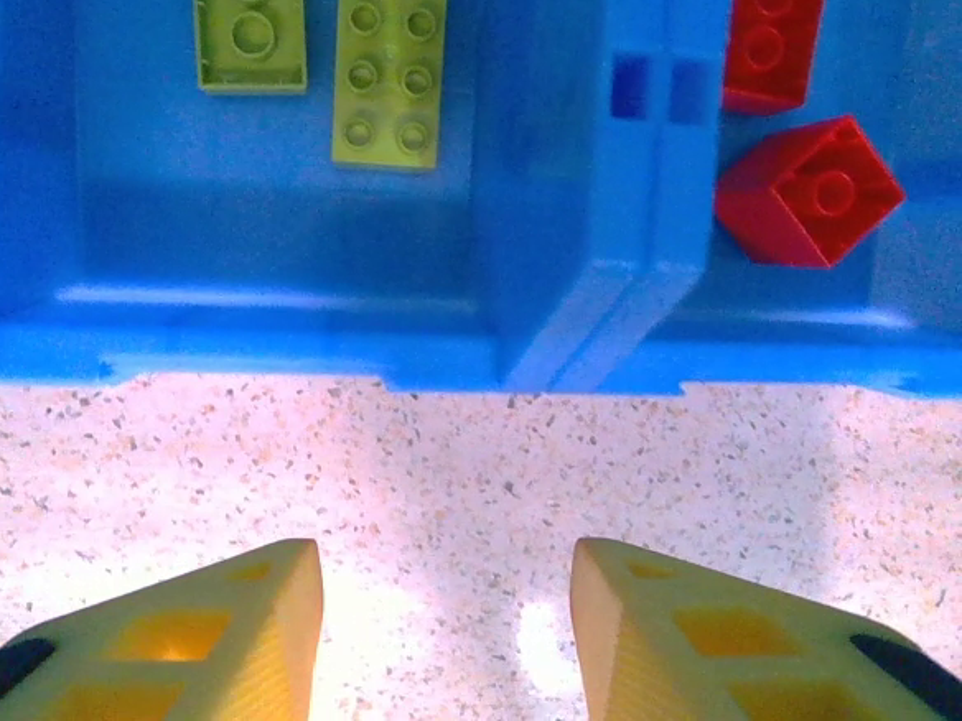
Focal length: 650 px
**Question:** Is the red lego at column 814, row 186 placed to the left of the hand?
A) Yes
B) No
**Answer:** B

**Question:** Which way in the image should the gripper move, vertically, to back off from the red lego at column 814, row 186? Select up or down.
A) down
B) up
**Answer:** A

